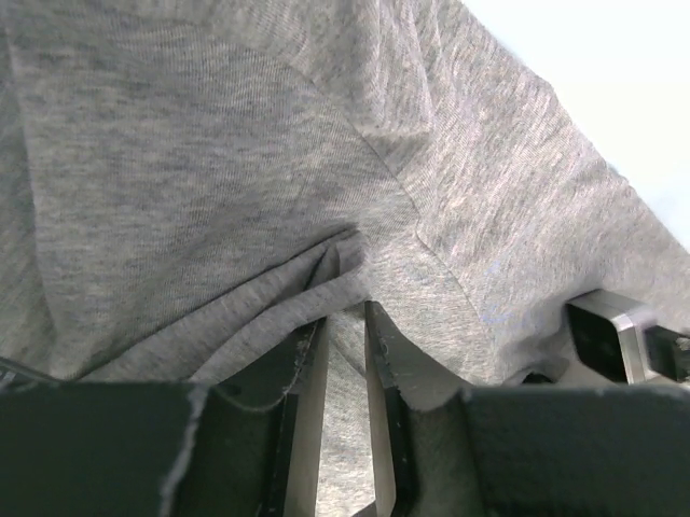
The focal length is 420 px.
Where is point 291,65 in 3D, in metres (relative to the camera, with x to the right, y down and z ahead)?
(-0.013, -0.044, 0.097)

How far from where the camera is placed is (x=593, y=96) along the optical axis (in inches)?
6.84

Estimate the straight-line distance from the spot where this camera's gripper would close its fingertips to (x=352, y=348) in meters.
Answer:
0.015

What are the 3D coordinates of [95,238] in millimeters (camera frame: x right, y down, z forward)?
(-58, -4, 95)

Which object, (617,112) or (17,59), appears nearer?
(17,59)

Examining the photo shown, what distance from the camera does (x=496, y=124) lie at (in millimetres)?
141

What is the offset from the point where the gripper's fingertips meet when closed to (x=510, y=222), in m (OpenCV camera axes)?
(0.065, -0.031, 0.017)

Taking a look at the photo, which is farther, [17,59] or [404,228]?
[404,228]

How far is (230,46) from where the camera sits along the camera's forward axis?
89mm

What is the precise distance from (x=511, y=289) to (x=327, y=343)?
0.333ft

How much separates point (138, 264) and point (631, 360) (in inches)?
8.73

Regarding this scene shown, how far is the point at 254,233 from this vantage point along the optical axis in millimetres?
117

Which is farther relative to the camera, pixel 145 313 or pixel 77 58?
pixel 145 313

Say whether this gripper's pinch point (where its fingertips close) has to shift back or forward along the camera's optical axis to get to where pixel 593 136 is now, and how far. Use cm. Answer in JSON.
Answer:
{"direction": "forward", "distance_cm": 3.6}

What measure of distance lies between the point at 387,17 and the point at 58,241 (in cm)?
9.0

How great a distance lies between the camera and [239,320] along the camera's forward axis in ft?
0.407

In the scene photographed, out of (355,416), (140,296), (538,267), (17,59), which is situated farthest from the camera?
(538,267)

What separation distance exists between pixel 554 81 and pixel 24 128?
167 mm

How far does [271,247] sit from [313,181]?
0.022 m

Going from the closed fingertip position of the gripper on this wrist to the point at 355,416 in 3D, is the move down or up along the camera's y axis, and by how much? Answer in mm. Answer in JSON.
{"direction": "down", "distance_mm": 46}

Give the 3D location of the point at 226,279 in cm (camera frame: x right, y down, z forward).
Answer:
(-3.5, 0.6, 12.0)

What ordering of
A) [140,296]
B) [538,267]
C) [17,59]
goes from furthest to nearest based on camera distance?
[538,267]
[140,296]
[17,59]

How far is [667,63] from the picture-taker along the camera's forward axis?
18.9 centimetres

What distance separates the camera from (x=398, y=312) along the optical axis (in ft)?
0.531

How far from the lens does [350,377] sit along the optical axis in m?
0.158

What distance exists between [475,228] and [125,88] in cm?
12.3

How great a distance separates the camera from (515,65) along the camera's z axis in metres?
0.132
